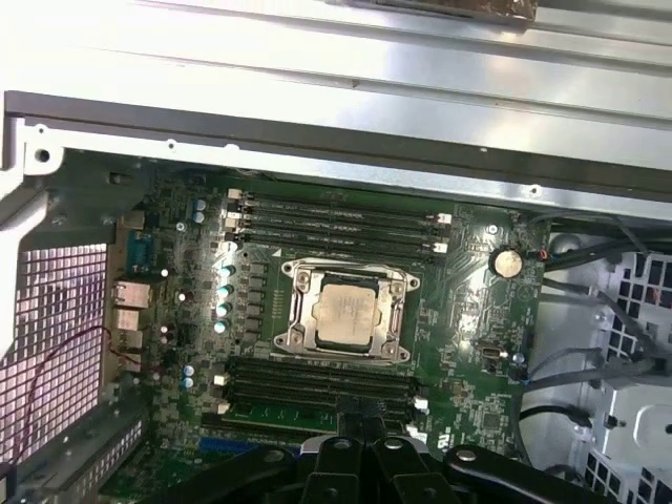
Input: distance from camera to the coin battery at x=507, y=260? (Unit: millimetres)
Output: It's about 305 millimetres away.
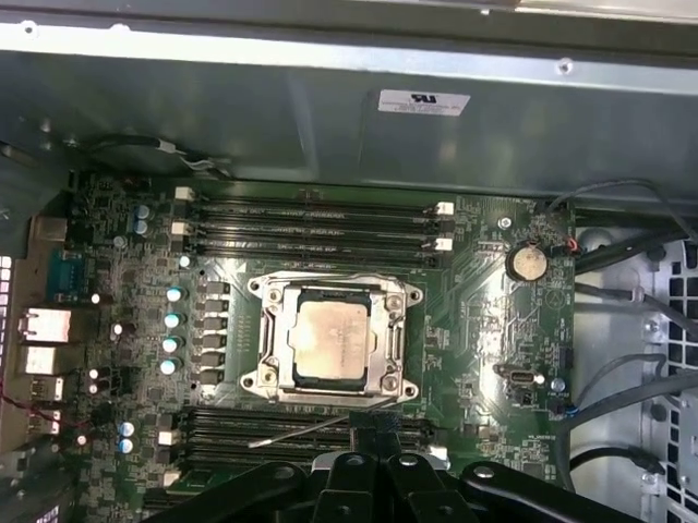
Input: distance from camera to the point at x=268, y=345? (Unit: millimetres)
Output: It's about 250 millimetres away.
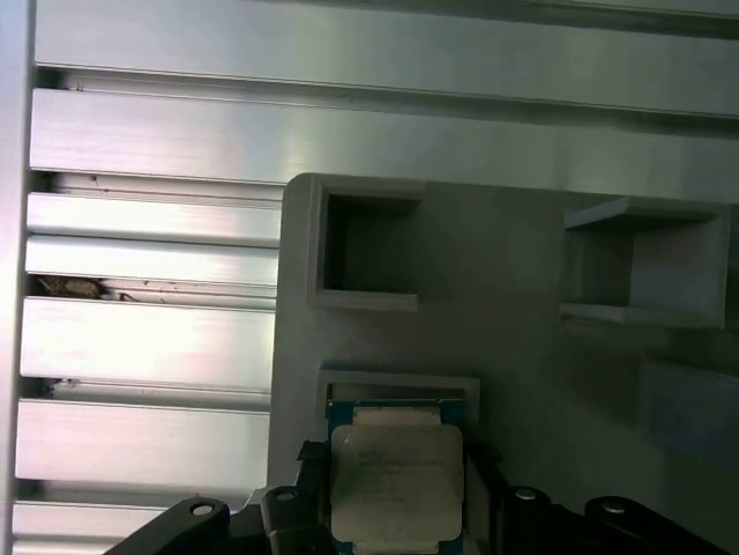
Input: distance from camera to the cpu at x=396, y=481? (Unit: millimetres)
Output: It's about 140 millimetres away.
